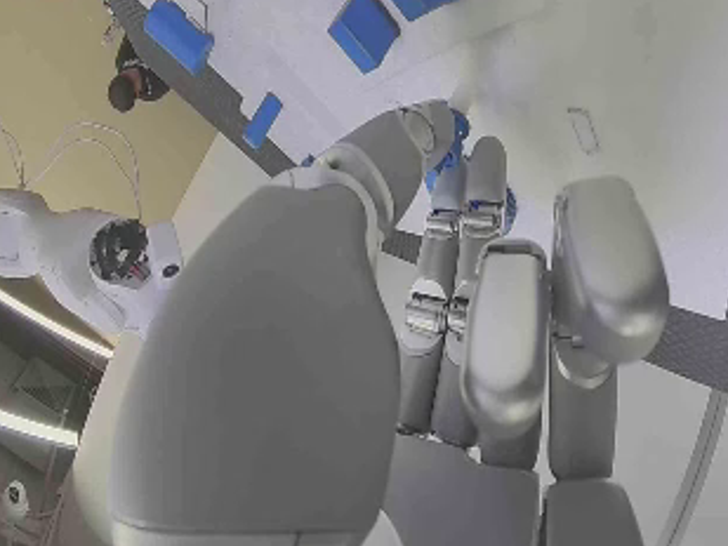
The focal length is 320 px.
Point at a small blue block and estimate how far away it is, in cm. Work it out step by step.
Location: (364, 29)
Endpoints: (342, 8), (385, 51)
Span in pixels = √((385 - 342)² + (51 - 8)²) = 61 px
Physical span ≈ 2.1 cm
Distance = focal length × physical span / span in pixels = 320 × 2.1 / 61 = 11.0 cm
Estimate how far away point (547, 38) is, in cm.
8.6
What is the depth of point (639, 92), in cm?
7.7
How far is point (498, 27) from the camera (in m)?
0.088
